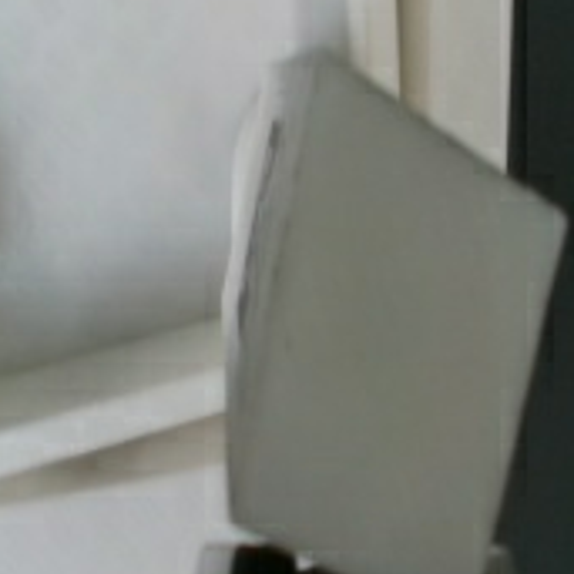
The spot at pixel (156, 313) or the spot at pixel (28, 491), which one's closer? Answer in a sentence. Weighing the spot at pixel (28, 491) against the spot at pixel (156, 313) for camera distance, the nearer is the spot at pixel (28, 491).
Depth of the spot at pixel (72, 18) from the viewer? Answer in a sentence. Measured from the camera, the spot at pixel (72, 18) is 0.138 m away.
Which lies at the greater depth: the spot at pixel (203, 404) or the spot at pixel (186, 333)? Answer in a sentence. From the camera's viewpoint, the farther of the spot at pixel (203, 404) and the spot at pixel (186, 333) is the spot at pixel (186, 333).
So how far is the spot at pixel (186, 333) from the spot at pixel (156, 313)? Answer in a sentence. A straight line from the spot at pixel (186, 333) to the spot at pixel (156, 313) would be 0.009 m long.
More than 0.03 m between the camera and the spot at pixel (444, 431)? Yes
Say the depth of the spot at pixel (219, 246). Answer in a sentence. The range from the camera to the spot at pixel (219, 246) is 0.150 m.
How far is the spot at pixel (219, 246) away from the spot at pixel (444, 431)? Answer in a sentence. Measured in 3D, the distance from the spot at pixel (219, 246) to the spot at pixel (444, 431) is 0.093 m.
